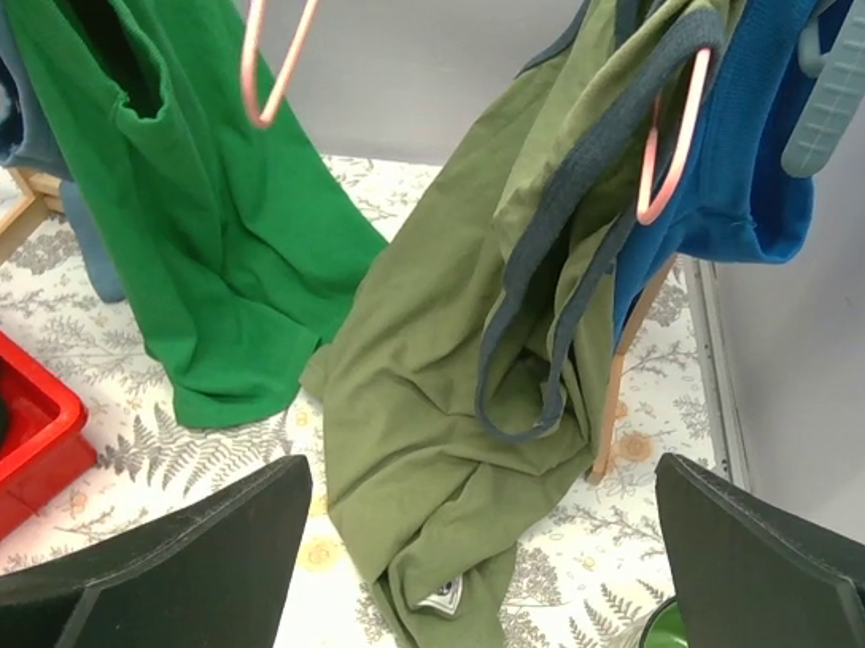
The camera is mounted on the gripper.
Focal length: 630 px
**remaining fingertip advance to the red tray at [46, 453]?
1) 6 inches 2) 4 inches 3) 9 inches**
1

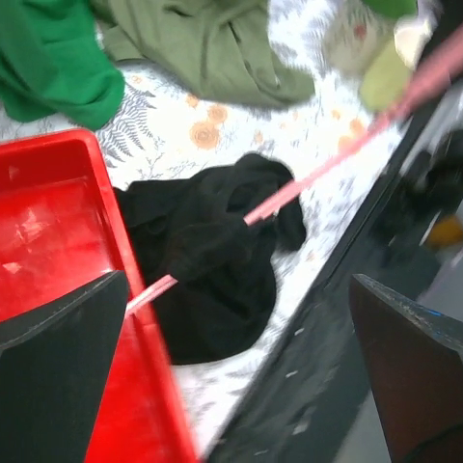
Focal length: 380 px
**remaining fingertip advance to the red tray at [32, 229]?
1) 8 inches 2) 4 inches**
1

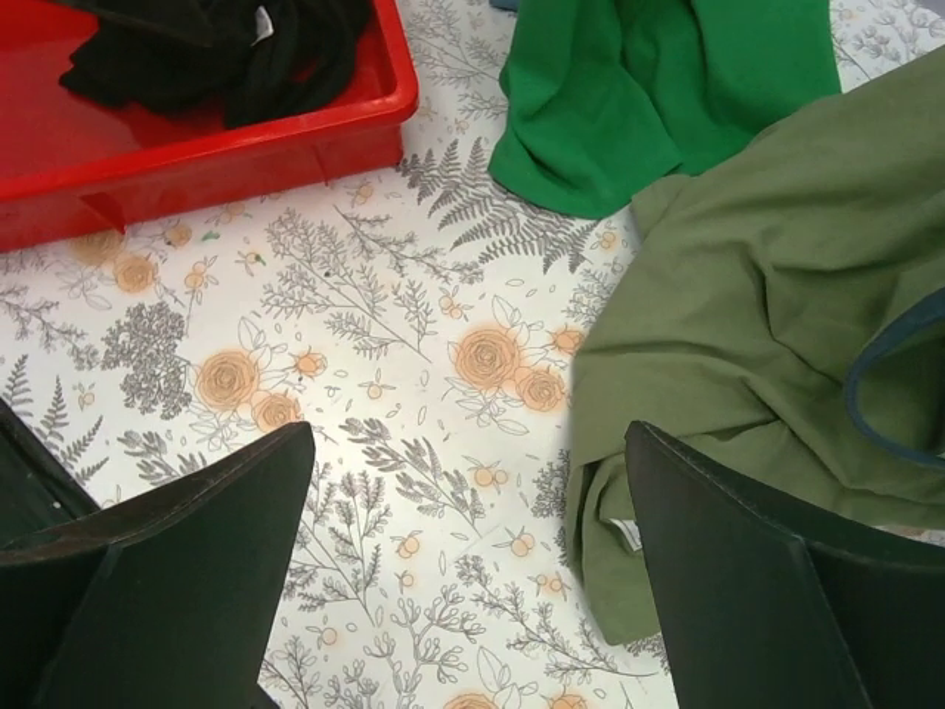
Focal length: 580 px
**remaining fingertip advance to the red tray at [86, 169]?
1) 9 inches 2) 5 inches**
1

